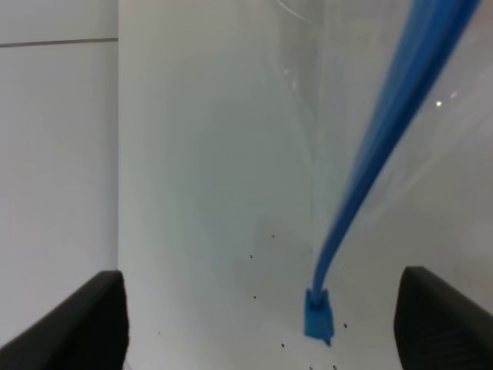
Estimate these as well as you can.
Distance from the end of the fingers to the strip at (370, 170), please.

Approximately 9.9 cm.

